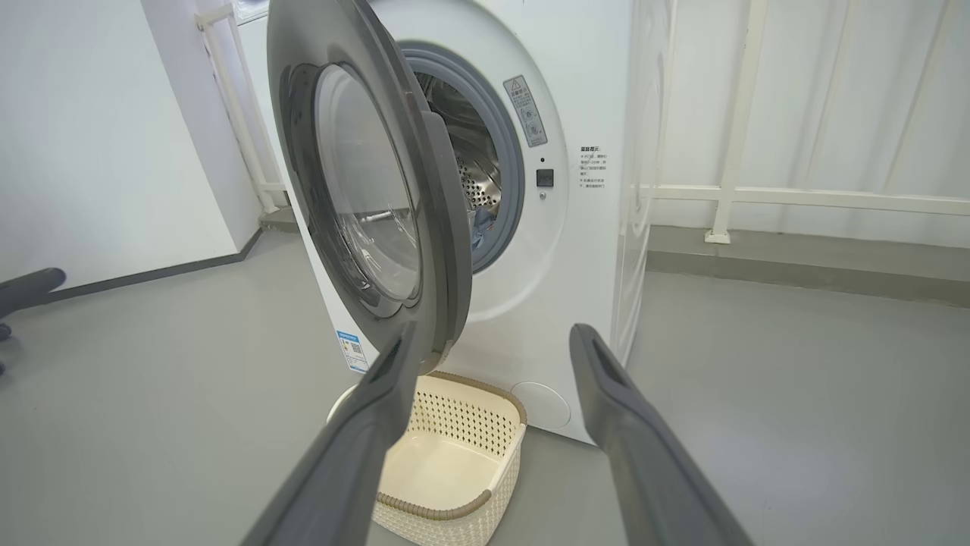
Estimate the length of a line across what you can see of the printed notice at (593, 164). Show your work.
Physical size ≈ 4.6 cm
Edges: (592, 188), (594, 145)
Apparent size = √((594 − 592)² + (188 − 145)²) = 43 px
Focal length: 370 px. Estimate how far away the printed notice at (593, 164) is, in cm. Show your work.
Distance = focal length × physical size ÷ apparent size = 370 × 4.6 ÷ 43 = 39.6 cm
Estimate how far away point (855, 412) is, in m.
0.631
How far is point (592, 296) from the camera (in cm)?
48.0
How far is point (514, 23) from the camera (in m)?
0.384
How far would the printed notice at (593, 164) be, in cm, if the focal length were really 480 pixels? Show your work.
Distance = focal length × physical size ÷ apparent size = 480 × 4.6 ÷ 43 = 51.3 cm
